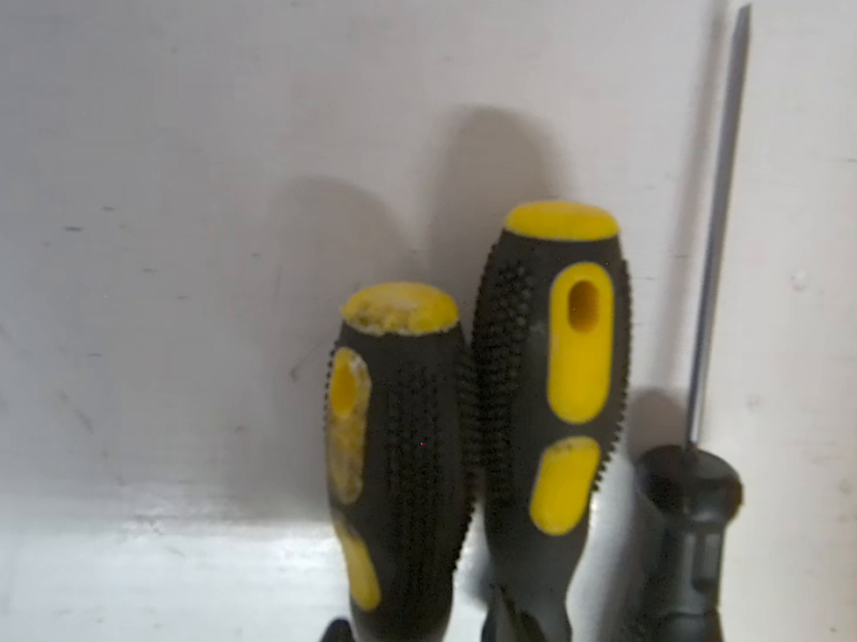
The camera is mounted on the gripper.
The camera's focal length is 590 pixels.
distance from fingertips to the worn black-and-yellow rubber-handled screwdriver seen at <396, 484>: 27mm
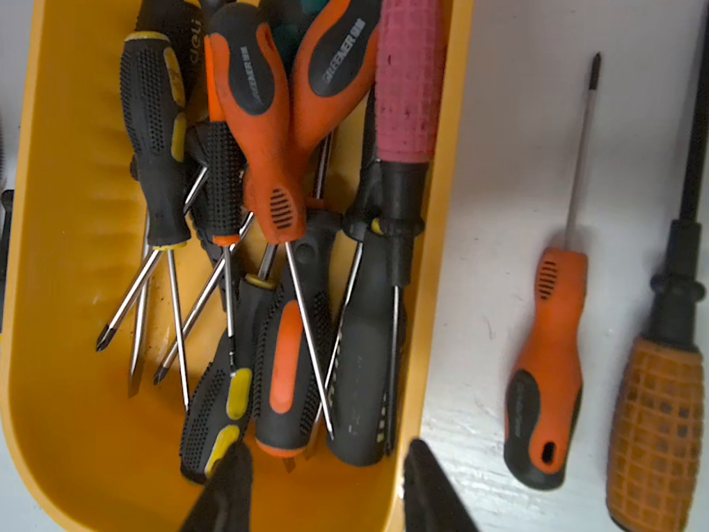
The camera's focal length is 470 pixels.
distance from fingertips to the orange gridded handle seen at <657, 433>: 135mm
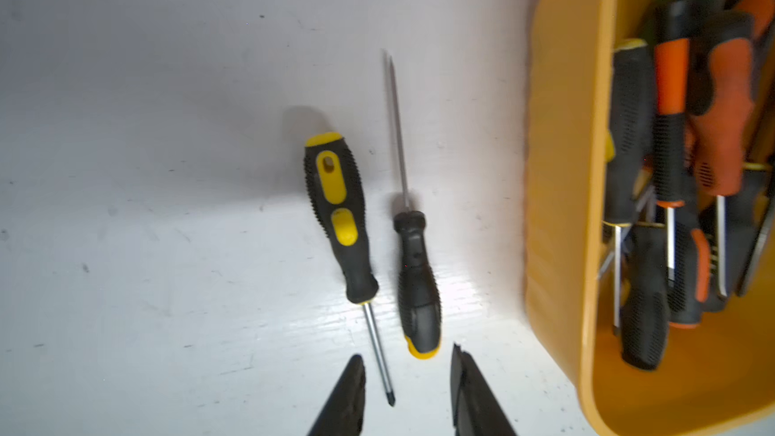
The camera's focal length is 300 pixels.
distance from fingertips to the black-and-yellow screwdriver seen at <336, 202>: 71mm
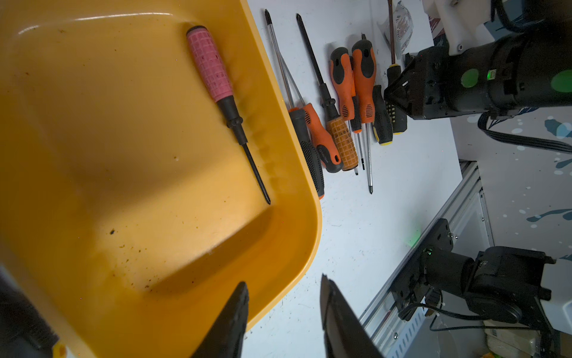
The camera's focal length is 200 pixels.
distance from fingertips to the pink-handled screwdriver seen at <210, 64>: 168mm
